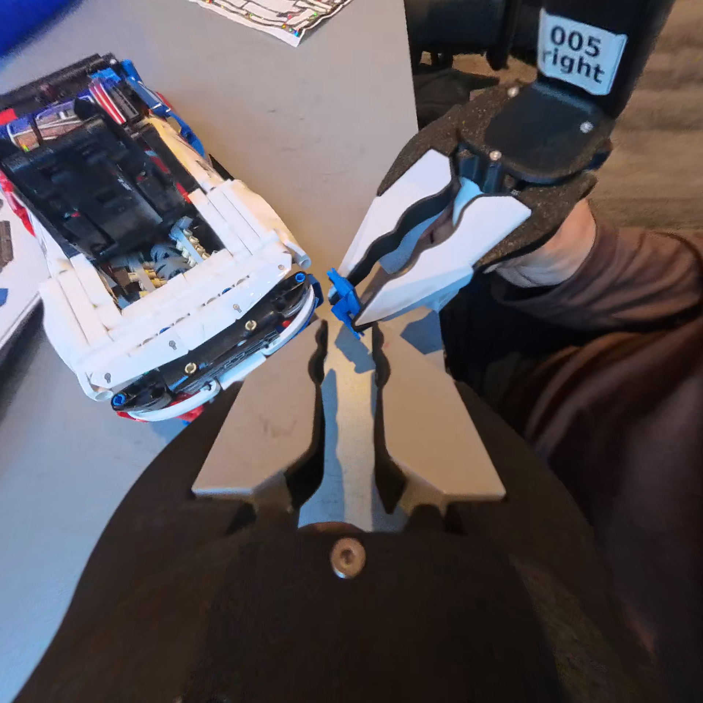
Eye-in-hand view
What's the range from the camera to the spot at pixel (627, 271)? Somewhere near 0.217 metres.
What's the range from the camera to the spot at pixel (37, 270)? Somewhere near 0.212 metres.
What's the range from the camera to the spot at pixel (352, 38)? Somewhere near 0.312 metres.
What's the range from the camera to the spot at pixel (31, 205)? Somewhere near 0.126 metres.
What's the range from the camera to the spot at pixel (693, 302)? Somewhere near 0.217 metres.
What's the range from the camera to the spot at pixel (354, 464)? Somewhere near 0.176 metres.
